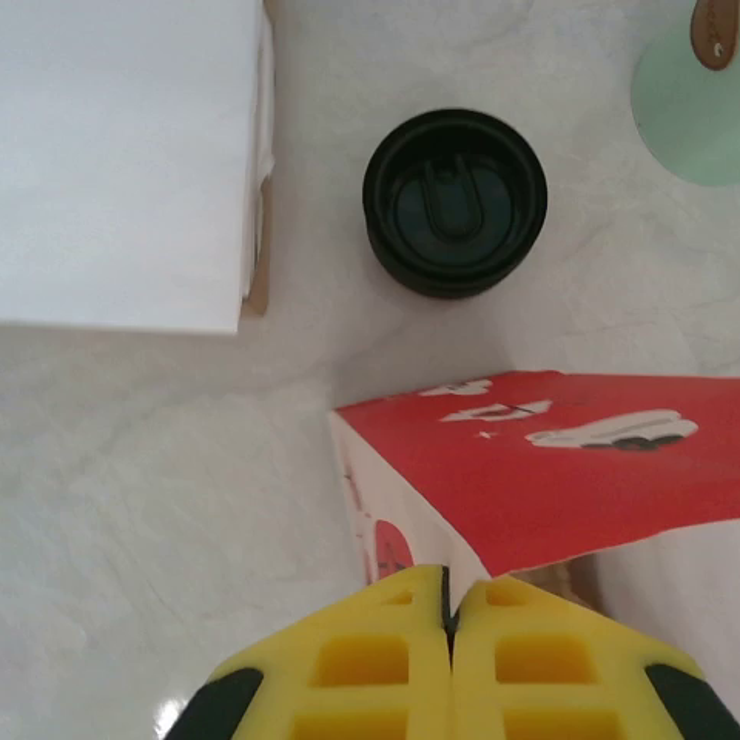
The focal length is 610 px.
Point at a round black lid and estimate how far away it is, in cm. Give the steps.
Pixel: (455, 202)
Edges: (454, 110), (454, 298)
Apparent size = 298 - 110 = 188 px
True size ≈ 9.3 cm
Depth = focal length × true size / apparent size = 610 × 9.3 / 188 = 30.2 cm
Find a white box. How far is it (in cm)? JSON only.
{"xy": [110, 154], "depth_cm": 26.4}
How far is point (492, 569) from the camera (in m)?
0.077
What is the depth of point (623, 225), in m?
0.370
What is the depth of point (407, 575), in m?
0.086
